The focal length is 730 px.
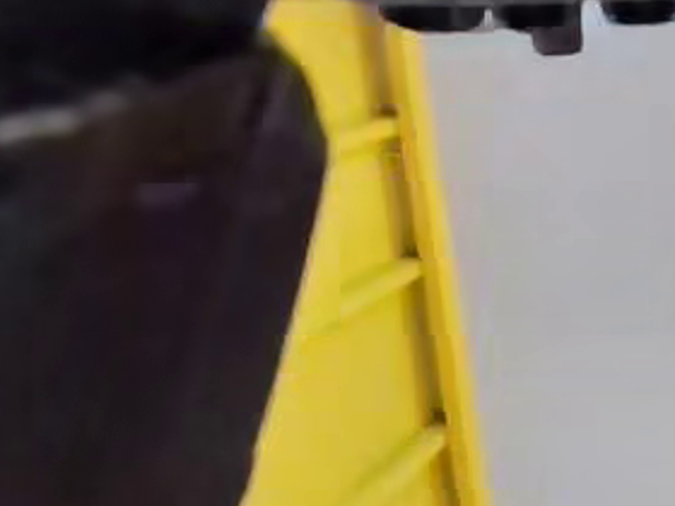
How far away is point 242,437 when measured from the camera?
0.254ft

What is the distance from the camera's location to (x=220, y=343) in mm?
71

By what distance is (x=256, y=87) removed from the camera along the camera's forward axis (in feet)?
0.217

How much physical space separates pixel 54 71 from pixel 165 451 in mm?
33

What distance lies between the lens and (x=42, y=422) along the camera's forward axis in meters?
0.062

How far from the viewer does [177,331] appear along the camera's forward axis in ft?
0.221

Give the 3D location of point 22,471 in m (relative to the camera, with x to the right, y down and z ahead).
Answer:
(-0.022, 0.015, 0.062)

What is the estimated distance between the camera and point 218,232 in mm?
68

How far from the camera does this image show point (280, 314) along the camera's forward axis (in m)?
0.077

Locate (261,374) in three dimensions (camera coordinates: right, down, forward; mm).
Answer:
(-7, 12, 78)

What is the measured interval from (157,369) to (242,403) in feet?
0.038

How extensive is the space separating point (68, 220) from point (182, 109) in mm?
11

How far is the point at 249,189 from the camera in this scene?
6.9cm

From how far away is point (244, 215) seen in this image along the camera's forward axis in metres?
0.070

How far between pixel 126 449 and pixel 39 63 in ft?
0.103

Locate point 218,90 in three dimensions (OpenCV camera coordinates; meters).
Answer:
(-0.010, -0.013, 0.063)
